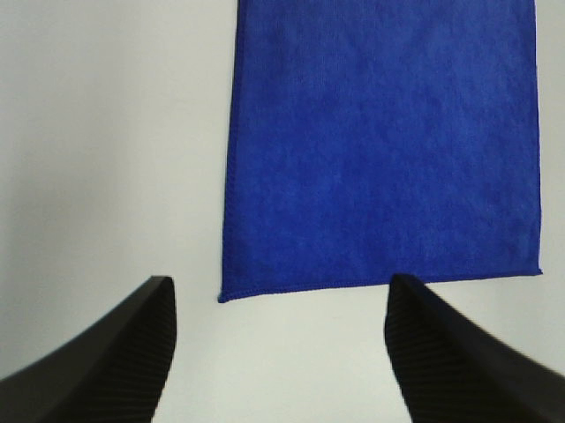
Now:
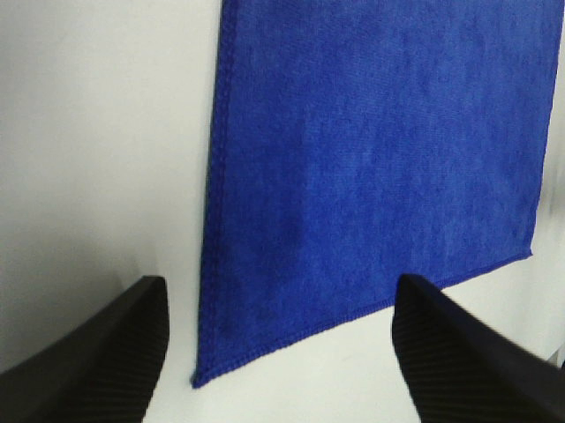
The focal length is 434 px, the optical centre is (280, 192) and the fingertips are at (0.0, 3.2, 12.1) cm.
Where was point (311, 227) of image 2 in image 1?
[296, 219]
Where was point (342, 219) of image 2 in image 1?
[321, 217]
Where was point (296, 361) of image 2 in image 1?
[291, 306]
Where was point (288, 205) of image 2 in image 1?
[278, 204]
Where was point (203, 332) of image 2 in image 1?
[224, 270]
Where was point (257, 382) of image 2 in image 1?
[261, 311]
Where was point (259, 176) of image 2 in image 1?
[257, 185]
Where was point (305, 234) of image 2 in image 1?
[292, 223]
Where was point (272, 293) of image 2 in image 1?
[270, 255]
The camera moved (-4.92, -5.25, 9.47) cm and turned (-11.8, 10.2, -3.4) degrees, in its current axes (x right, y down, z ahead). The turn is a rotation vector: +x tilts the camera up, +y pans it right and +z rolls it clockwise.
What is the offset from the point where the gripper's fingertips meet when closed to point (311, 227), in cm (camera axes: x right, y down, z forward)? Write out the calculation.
Match in image 1: (296, 219)
Lens distortion: small
With the camera's turn undone = (296, 219) rotated by (11.8, -10.2, 3.4) degrees = (219, 127)
Shift in y = 127 - 227 = -100 px
Pixels from centre = 127 - 192 = -65 px
Depth = (focal length * move down - pixels from centre * move ahead) / shift = (434 * (-5.25) - (-65) * 9.47) / (-100) = (-2278.5 - (-615.55)) / (-100) = -1662.95 / (-100) = 16.6 cm
Right of the camera = (x - centre x) * depth / focal length = (311 - 280) * 16.6 / 434 = 1.2 cm
Down from the camera = (y - centre y) * depth / focal length = (227 - 192) * 16.6 / 434 = 1.3 cm
Offset = (right, down, depth) - fingertips = (1.2, 1.3, 16.6) - (0.0, 3.2, 12.1) = (1.2, -1.9, 4.5) cm
Would the fingertips close on that exact spot? no
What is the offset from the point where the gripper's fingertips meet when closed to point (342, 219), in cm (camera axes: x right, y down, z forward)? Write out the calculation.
Match in image 1: (321, 217)
Lens distortion: small
With the camera's turn undone = (321, 217) rotated by (11.8, -10.2, 3.4) degrees = (244, 127)
Shift in x = 244 - 342 = -98 px
Pixels from centre = 244 - 280 = -36 px
Depth = (focal length * move right - pixels from centre * move ahead) / shift = (434 * (-4.92) - (-36) * 9.47) / (-98) = (-2135.28 - (-340.92)) / (-98) = -1794.36 / (-98) = 18.3 cm
Right of the camera = (x - centre x) * depth / focal length = (342 - 280) * 18.3 / 434 = 2.6 cm
Down from the camera = (y - centre y) * depth / focal length = (219 - 192) * 18.3 / 434 = 1.1 cm
Offset = (right, down, depth) - fingertips = (2.6, 1.1, 18.3) - (0.0, 3.2, 12.1) = (2.6, -2.1, 6.2) cm
Would the fingertips close on that exact spot? no
